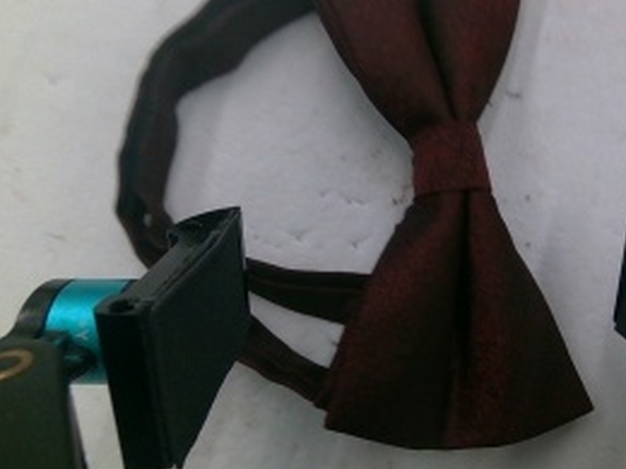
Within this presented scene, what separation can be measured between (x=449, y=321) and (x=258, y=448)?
5.9 cm

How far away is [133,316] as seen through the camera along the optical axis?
0.07 metres

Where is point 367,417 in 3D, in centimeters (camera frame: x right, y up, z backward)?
(1.1, -3.6, -10.3)

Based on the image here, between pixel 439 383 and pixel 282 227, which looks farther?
pixel 282 227

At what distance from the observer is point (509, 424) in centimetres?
10.7

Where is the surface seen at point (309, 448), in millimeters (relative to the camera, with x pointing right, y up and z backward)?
(0, -52, -129)

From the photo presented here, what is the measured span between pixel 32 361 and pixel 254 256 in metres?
0.08

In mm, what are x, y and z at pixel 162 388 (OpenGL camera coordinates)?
(-19, -20, -72)

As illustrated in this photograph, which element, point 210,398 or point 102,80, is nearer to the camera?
point 210,398

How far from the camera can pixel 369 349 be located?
0.10m

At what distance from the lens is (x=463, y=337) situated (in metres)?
0.11

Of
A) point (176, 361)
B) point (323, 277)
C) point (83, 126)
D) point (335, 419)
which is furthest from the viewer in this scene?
point (83, 126)

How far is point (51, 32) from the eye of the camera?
0.558 ft

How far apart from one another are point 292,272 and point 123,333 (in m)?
0.06

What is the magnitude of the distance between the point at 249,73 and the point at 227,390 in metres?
0.09

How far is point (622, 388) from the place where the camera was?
0.11m

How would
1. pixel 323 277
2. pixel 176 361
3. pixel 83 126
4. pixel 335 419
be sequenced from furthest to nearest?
pixel 83 126 → pixel 323 277 → pixel 335 419 → pixel 176 361

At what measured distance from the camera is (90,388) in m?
0.13

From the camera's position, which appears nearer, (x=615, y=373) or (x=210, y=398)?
(x=210, y=398)

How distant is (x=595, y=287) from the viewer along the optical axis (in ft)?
0.39

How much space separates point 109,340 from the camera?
69mm

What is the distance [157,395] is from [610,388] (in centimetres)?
9.9

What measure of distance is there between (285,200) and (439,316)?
0.05 m
